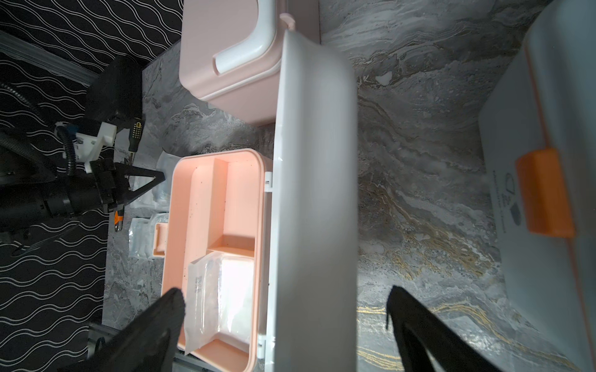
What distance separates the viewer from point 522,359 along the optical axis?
0.666ft

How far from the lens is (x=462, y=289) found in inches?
9.01

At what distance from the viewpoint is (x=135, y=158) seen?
1.969ft

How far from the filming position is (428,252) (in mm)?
247

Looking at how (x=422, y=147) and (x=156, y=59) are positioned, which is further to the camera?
(x=156, y=59)

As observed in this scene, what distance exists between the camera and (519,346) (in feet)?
0.672

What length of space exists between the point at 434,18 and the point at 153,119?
0.645m

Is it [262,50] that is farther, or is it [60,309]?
[60,309]

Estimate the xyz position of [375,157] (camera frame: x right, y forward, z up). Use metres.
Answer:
(0.120, 0.289, 0.032)

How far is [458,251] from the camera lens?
23.4cm

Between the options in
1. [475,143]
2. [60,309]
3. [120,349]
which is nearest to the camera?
[120,349]

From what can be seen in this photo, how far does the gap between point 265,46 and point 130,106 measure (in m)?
0.586

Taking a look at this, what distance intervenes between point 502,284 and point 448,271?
45 mm

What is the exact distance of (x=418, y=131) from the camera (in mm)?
267

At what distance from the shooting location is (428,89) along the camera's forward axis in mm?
268

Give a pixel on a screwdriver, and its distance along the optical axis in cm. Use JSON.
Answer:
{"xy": [136, 135], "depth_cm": 59.5}

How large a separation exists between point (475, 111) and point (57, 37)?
96.3 centimetres

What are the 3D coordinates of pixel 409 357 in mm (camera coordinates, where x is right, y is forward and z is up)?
(47, 81, -64)
